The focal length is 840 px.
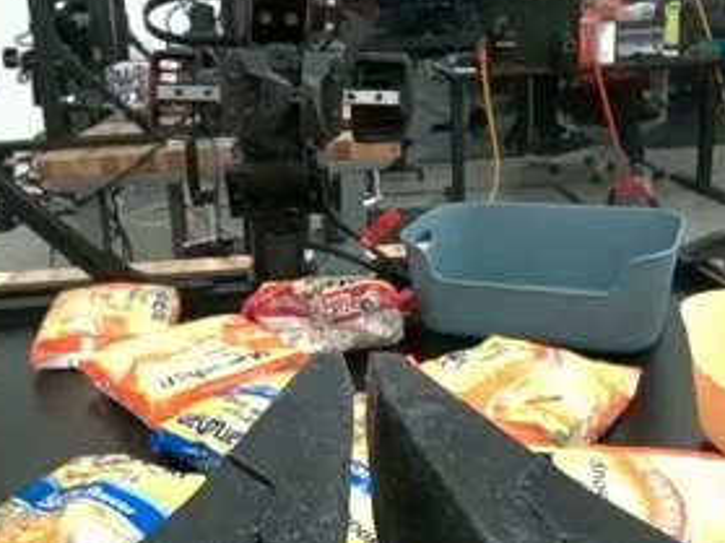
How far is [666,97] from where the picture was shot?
179.52 inches

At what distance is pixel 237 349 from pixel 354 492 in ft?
0.693

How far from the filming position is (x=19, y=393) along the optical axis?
574mm

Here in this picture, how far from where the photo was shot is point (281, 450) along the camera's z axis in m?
0.077

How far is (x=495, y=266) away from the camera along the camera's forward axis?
0.770m

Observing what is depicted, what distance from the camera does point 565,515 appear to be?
0.222 feet

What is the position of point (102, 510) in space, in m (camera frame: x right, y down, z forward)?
(-0.111, 0.102, 0.356)

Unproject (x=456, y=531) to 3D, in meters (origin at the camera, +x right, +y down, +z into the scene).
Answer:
(0.007, 0.021, 0.069)

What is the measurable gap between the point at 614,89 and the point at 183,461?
14.441 feet

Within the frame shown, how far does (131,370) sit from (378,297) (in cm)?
20.6

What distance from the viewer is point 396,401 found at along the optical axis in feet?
0.295

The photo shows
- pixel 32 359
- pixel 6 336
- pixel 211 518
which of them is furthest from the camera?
pixel 6 336

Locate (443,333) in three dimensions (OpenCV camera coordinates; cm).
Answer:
(6.0, 4.7, 66.5)

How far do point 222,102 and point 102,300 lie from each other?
190mm

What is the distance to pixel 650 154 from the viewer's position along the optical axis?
484.4 cm

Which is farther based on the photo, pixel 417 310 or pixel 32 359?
pixel 417 310

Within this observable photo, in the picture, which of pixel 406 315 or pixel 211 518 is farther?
pixel 406 315

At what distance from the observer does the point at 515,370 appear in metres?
0.503

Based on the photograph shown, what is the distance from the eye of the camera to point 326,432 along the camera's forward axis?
0.268 feet

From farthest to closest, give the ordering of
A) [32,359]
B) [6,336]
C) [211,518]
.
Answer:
1. [6,336]
2. [32,359]
3. [211,518]

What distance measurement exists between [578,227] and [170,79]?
0.369 m

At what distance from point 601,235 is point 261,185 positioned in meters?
0.288
